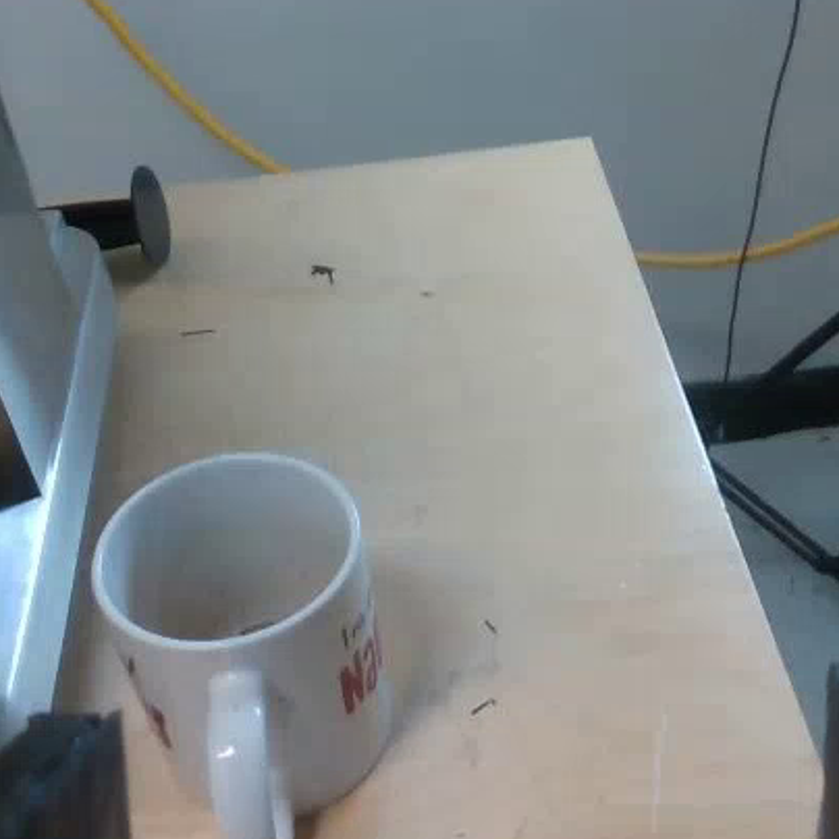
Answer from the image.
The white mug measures 0.075 m across.
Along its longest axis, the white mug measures 0.120 m.
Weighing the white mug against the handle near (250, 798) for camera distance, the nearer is the handle.
